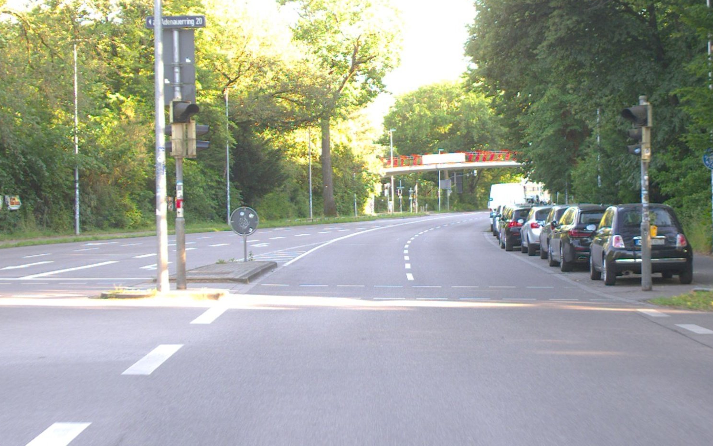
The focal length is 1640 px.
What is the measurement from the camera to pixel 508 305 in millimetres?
23592

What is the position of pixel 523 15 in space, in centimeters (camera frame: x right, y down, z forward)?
(562, -693, 5506)

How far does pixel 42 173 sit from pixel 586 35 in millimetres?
24435

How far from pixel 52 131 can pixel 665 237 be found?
41084mm

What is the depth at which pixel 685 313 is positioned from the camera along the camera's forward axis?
22118 millimetres

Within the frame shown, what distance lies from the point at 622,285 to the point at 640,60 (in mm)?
25813

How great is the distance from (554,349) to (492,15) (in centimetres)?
3856

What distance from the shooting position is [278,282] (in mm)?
29679

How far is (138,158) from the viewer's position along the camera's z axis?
260 feet

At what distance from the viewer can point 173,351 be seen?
649 inches

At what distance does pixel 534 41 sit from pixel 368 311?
33.0m

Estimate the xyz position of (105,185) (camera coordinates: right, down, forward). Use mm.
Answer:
(-11758, -1754, 76719)

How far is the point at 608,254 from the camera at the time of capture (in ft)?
106

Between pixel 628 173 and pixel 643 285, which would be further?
pixel 628 173

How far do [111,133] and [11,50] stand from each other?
15654 millimetres

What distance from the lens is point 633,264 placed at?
29951 mm

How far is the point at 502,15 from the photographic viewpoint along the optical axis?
178 feet

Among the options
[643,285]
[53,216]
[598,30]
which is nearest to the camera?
[643,285]

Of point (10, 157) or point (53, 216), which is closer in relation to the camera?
point (10, 157)

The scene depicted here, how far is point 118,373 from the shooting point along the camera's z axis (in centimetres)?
1441

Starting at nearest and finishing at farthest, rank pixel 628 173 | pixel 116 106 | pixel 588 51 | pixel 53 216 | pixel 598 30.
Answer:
pixel 588 51, pixel 598 30, pixel 628 173, pixel 53 216, pixel 116 106

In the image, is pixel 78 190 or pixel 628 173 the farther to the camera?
pixel 78 190

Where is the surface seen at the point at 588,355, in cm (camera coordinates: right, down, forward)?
(229, 130, 1616)
